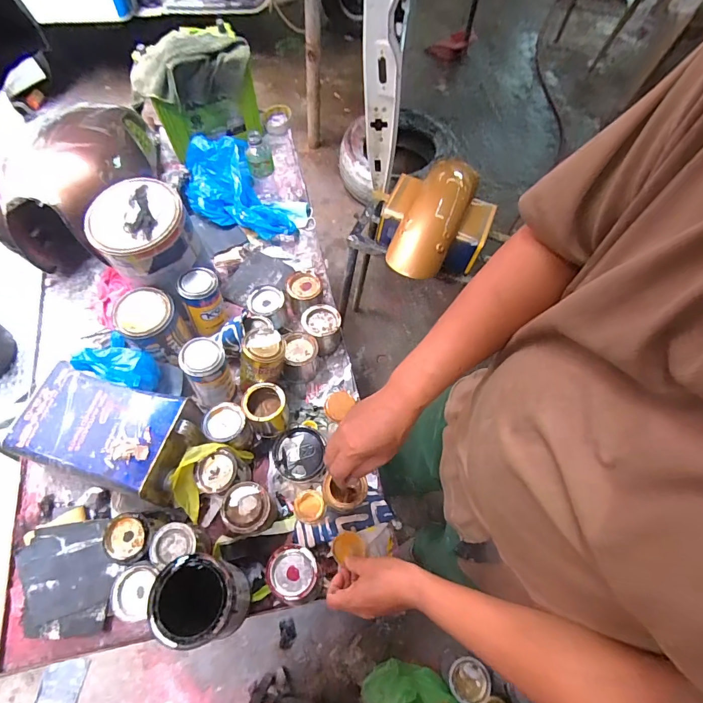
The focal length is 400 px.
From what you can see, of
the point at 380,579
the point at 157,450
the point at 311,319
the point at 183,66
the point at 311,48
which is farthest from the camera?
the point at 311,48

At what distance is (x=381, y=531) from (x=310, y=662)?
0.730 m

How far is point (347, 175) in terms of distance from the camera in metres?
1.821

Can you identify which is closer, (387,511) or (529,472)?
(529,472)

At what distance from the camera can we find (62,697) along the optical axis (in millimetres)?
943

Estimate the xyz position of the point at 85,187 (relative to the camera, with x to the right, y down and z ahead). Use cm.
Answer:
(-48.0, -28.9, 70.8)

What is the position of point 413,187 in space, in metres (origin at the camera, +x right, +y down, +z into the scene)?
(0.143, -0.386, 1.000)

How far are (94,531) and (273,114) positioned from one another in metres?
1.049

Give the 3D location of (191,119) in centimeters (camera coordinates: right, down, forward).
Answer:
(-36.1, -51.3, 91.3)

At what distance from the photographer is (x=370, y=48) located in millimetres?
1191

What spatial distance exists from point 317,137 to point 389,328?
3.431 ft

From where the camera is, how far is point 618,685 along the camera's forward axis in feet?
1.018

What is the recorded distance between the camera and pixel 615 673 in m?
0.318

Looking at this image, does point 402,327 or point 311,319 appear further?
point 402,327

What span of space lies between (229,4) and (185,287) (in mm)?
2078

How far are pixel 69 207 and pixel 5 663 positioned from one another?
2.413ft

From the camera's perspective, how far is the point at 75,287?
82.2 cm

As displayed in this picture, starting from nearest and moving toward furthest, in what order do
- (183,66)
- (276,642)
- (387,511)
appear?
1. (387,511)
2. (183,66)
3. (276,642)

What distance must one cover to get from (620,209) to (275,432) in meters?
0.554

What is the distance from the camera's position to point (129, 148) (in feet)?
2.986

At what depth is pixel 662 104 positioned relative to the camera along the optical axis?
0.294 metres

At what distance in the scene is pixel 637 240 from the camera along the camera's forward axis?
0.982 feet

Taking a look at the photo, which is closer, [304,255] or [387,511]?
[387,511]
